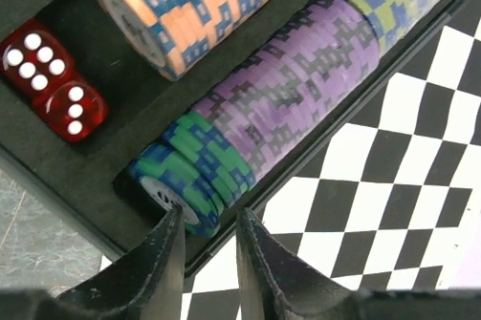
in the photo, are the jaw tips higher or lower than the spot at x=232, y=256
higher
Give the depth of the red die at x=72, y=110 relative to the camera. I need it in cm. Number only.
13
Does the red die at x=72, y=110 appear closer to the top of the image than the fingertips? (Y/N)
Y
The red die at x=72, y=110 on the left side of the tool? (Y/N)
Y
